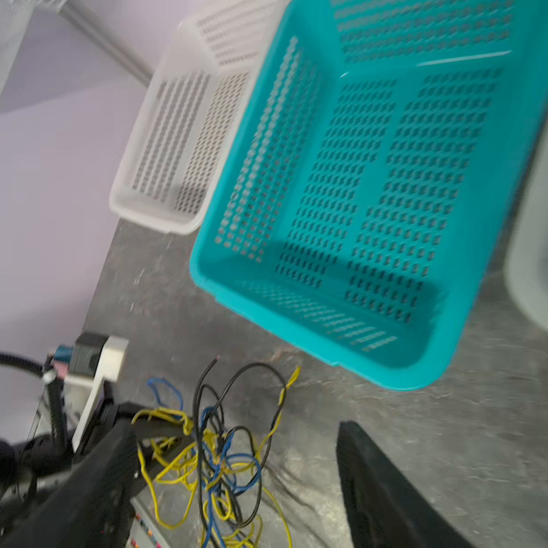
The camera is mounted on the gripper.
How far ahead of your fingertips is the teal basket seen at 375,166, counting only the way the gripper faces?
approx. 30.0 cm

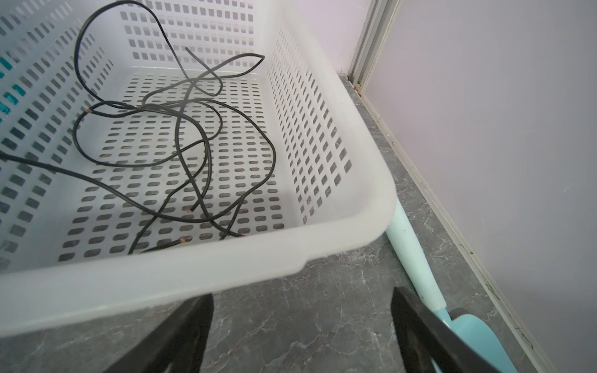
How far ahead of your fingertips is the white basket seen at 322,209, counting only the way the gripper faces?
approx. 6.5 cm

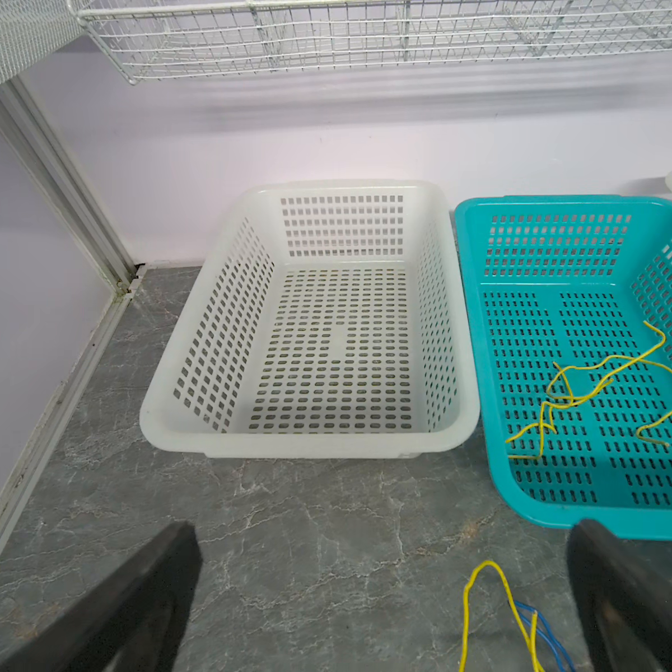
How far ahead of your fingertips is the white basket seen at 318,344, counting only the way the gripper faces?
approx. 34.1 cm

